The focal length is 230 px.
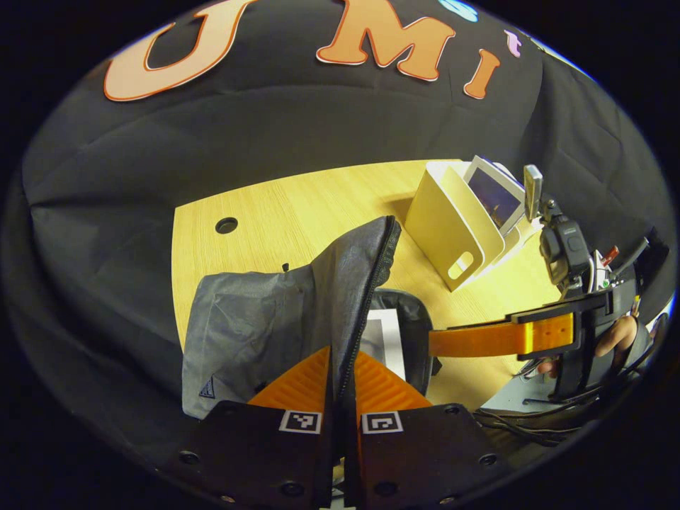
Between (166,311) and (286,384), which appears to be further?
(166,311)

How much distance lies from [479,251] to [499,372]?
1.041 ft

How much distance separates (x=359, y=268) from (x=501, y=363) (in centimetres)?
48.8

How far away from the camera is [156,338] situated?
52.7 centimetres

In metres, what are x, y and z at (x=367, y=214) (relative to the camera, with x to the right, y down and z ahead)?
(0.071, -0.117, 0.574)

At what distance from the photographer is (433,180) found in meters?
0.410

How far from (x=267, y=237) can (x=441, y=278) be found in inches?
16.15

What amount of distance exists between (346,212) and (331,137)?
250mm

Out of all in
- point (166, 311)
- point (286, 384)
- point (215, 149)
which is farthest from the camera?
point (166, 311)

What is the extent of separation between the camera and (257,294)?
37.5 cm

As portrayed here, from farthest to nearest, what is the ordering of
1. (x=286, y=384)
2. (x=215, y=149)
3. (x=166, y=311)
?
(x=166, y=311) → (x=215, y=149) → (x=286, y=384)

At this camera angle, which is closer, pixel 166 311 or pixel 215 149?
pixel 215 149

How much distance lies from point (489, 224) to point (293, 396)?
47.7cm

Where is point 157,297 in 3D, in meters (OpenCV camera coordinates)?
(-0.566, 0.145, 0.525)

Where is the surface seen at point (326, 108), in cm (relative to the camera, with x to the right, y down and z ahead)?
(-3.0, -41.2, 45.2)

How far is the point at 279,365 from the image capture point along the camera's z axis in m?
0.306

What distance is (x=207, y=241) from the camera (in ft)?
1.532

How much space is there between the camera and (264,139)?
465mm

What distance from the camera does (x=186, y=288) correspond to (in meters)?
0.388

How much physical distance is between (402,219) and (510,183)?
304 mm

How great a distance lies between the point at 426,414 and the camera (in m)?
0.059

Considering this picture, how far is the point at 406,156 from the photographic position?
762mm
